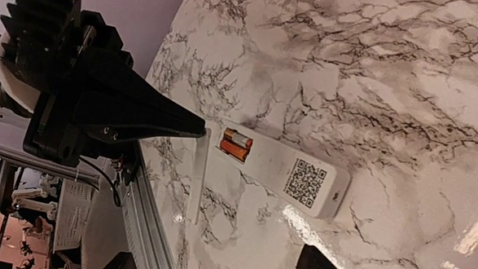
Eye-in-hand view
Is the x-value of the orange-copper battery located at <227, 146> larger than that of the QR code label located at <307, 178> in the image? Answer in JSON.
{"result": "no"}
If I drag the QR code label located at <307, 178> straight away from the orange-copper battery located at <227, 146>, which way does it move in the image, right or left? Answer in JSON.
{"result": "right"}
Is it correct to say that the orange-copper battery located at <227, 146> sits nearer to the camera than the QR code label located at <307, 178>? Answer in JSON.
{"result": "no"}
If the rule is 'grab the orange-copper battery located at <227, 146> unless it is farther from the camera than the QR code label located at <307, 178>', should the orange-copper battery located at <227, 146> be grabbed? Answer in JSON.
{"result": "no"}
